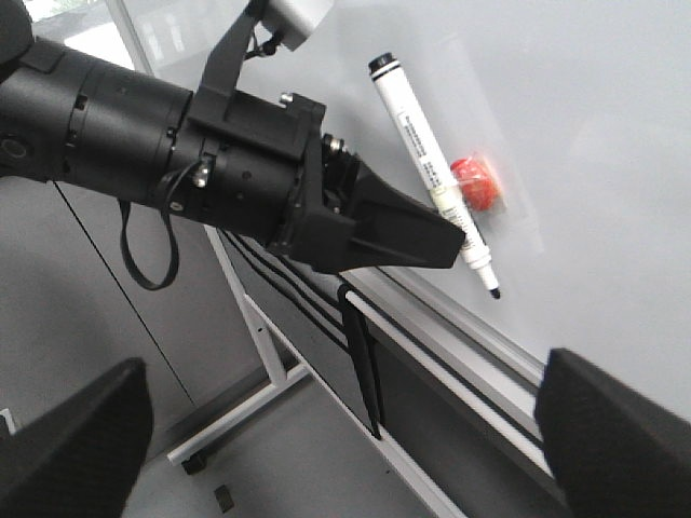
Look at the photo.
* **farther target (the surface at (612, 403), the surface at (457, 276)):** the surface at (457, 276)
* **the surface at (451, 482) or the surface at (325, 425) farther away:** the surface at (325, 425)
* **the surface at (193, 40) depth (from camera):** 22.0 inches
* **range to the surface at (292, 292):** 28.1 inches
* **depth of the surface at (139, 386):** 4.3 inches
